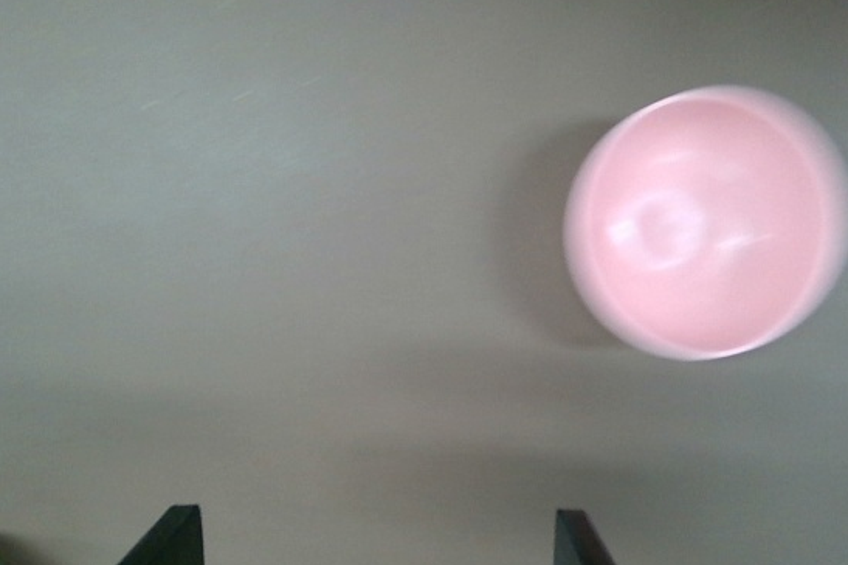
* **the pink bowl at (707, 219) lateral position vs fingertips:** right: 0.178 m
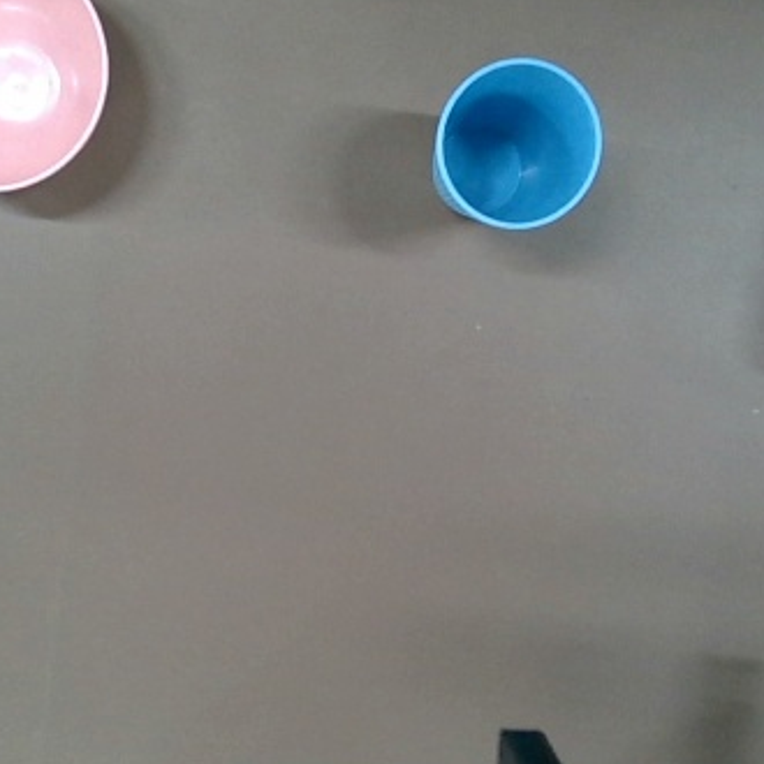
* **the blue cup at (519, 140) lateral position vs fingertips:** right: 0.143 m
